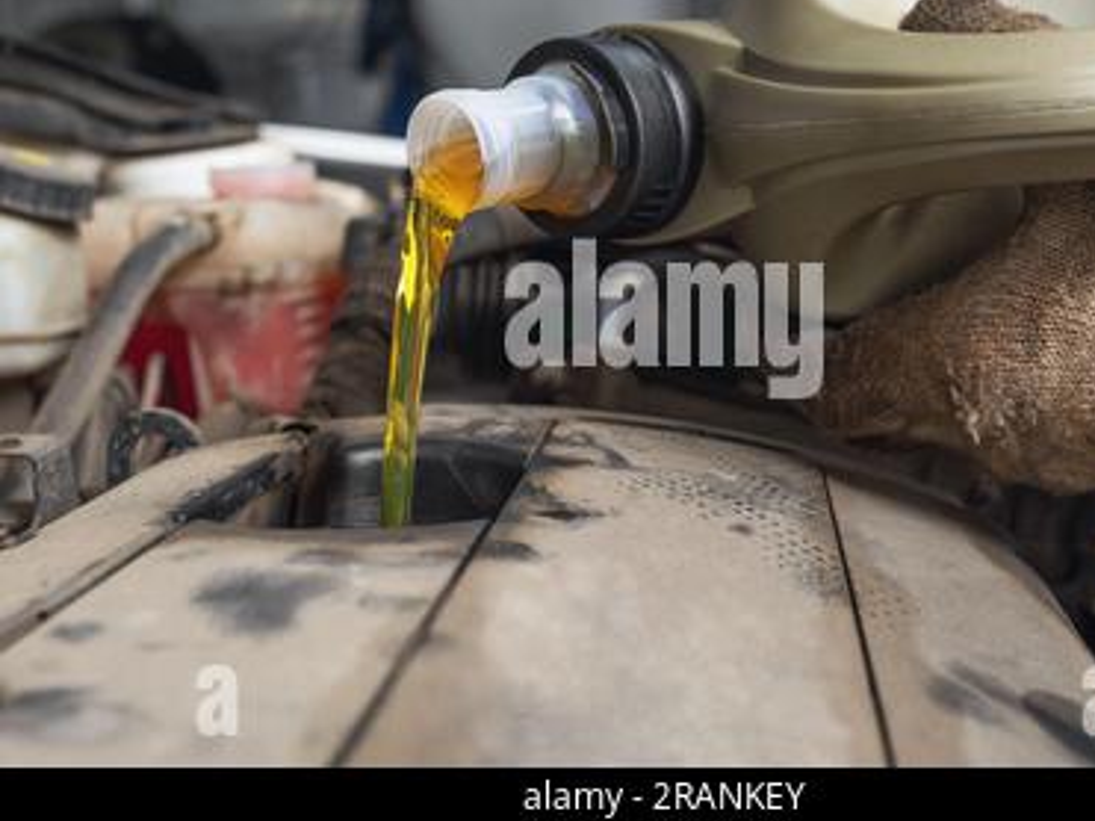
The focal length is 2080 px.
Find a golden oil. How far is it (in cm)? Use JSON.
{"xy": [420, 302], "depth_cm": 57.3}
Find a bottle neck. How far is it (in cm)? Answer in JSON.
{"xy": [579, 137], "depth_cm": 56.5}
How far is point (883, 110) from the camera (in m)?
0.547
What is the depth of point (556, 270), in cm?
69.4
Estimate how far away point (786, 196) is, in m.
0.580
